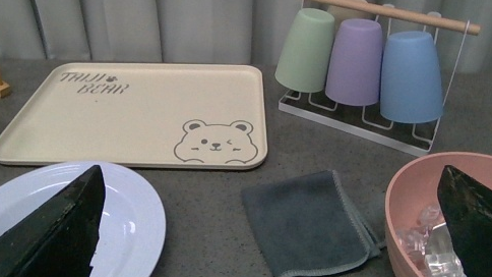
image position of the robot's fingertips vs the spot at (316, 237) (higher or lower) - higher
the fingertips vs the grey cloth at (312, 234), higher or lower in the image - higher
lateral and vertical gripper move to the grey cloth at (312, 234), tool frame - 3 inches right, then 11 inches down
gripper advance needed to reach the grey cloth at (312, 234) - 9 inches
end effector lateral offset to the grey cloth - 3 inches right
